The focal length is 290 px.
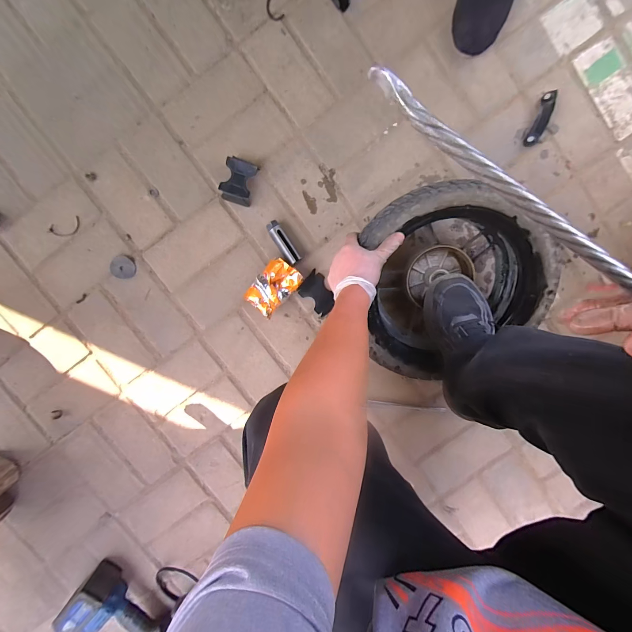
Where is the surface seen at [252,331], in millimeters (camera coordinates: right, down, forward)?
(-134, 33, 605)

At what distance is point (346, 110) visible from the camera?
56.0 cm

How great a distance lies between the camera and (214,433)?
0.63m

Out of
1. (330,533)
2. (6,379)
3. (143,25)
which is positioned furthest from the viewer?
(6,379)

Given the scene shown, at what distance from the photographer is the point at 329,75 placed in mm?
556

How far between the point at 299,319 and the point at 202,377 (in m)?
0.24

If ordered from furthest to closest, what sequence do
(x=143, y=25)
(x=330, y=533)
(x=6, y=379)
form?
1. (x=6, y=379)
2. (x=143, y=25)
3. (x=330, y=533)

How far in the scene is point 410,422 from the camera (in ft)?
2.02

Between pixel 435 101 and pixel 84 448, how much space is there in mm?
1018

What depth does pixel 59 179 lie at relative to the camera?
57.4cm

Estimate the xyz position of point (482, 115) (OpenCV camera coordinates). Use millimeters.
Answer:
(325, -392, 564)

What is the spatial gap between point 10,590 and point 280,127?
1169 mm

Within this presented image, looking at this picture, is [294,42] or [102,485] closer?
[294,42]

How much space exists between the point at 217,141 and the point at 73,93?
0.29m

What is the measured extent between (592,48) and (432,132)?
29.27 inches

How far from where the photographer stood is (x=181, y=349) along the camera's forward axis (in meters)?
0.61

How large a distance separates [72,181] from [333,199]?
1.716 feet

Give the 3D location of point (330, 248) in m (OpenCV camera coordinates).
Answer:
(0.030, -0.137, 0.588)

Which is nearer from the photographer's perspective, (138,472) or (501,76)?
(501,76)

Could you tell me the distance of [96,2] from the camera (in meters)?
0.55

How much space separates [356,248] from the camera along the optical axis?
46.2 centimetres

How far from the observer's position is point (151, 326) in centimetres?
59.4

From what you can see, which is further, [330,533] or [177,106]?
[177,106]
